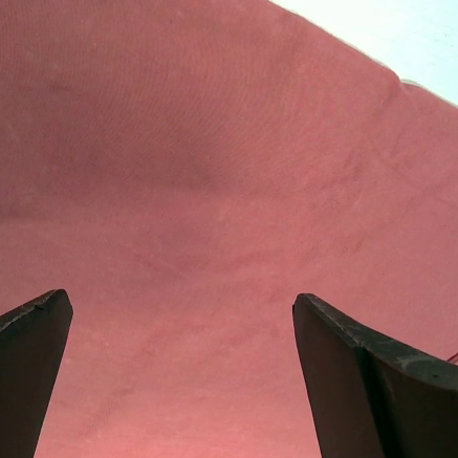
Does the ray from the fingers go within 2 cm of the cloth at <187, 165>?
Yep

